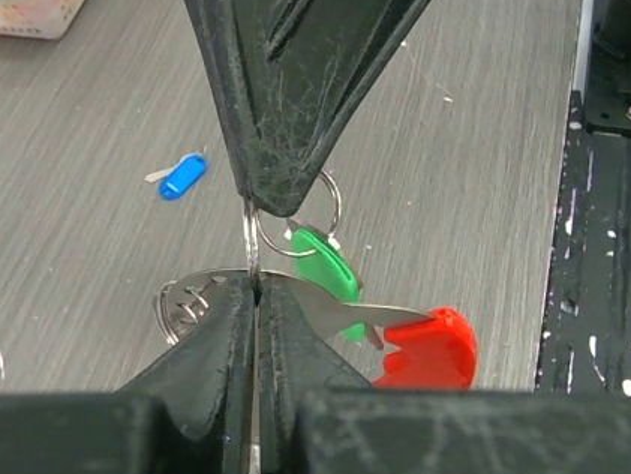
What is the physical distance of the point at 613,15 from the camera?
1.743ft

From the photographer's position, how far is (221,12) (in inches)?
5.25

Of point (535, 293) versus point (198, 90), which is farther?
point (198, 90)

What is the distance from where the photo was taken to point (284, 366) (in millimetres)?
91

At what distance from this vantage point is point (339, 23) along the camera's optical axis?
0.146 m

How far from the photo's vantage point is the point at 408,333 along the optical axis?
0.586 ft

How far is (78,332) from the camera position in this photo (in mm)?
483

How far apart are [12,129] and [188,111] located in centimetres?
17.6

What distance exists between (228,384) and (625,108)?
52.4 cm

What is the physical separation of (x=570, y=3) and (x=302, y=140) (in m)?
0.553

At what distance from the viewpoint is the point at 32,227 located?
538mm

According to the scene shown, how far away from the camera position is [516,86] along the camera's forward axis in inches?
22.13

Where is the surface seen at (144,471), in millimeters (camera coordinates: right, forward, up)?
(-10, 37, -14)

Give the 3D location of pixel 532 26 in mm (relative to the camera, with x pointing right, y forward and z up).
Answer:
(195, 595, 191)

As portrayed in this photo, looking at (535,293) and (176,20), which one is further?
(176,20)

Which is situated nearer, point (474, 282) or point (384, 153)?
point (474, 282)

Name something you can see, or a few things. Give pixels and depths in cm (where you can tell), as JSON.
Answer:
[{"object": "red tag", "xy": [430, 351], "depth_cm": 18.4}, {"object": "green key", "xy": [322, 261]}, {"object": "blue key", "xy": [183, 174], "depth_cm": 54.4}]

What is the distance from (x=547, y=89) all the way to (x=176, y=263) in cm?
34.2
